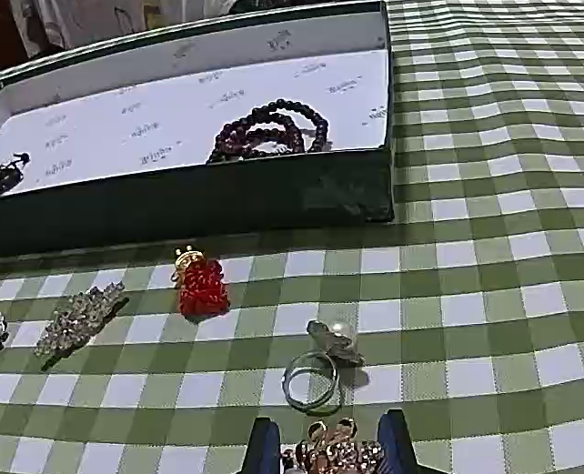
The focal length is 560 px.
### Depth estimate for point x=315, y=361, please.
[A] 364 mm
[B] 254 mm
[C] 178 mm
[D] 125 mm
C

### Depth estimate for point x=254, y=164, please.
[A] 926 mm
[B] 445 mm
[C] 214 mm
C

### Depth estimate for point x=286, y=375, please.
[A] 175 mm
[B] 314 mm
A

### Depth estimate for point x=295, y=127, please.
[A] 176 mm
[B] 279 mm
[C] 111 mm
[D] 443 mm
B

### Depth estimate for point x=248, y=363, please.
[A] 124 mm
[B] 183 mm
B

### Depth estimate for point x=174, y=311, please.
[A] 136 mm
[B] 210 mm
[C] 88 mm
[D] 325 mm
B

